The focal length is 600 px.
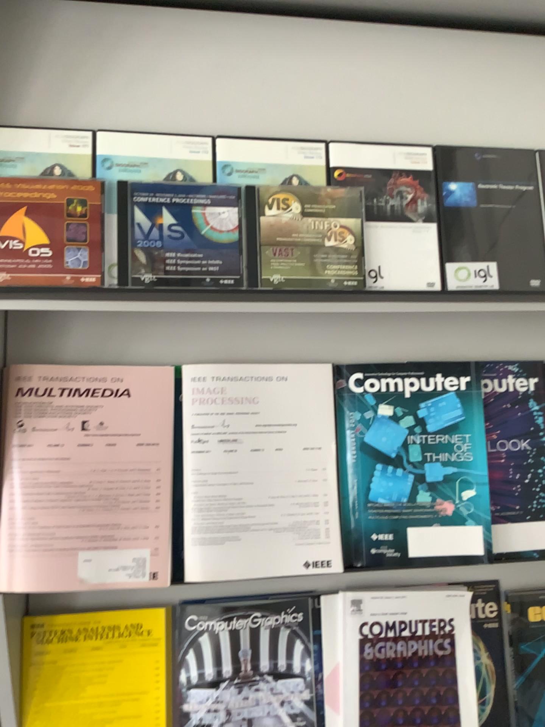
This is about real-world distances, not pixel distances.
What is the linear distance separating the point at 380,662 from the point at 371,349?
479 millimetres

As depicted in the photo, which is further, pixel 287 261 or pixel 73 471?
pixel 73 471

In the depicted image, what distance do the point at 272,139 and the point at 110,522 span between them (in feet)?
1.69

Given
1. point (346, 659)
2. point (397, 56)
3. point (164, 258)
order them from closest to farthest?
point (164, 258)
point (397, 56)
point (346, 659)

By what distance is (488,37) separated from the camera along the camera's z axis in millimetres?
807

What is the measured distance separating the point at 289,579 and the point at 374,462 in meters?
0.24

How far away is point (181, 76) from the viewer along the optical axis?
0.74m

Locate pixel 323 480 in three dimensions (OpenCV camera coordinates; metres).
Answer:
(0.07, 0.17, 0.80)

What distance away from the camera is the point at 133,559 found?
75 cm

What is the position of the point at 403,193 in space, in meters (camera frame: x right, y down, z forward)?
(0.16, -0.20, 0.74)

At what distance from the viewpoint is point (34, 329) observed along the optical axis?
0.80 metres

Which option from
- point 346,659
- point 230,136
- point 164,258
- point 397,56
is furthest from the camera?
point 346,659

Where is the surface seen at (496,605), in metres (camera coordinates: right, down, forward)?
(0.37, 0.40, 0.98)

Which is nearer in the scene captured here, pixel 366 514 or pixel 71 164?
pixel 71 164

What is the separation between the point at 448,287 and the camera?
2.40 ft

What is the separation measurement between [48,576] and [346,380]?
0.45 m

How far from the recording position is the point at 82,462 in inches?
29.9

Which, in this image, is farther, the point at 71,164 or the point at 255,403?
the point at 255,403

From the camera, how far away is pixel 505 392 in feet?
2.85

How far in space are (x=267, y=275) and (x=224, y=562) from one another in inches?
14.5

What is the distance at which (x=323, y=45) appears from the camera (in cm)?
77

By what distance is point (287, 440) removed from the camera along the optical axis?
80 centimetres

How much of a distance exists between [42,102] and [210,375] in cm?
38
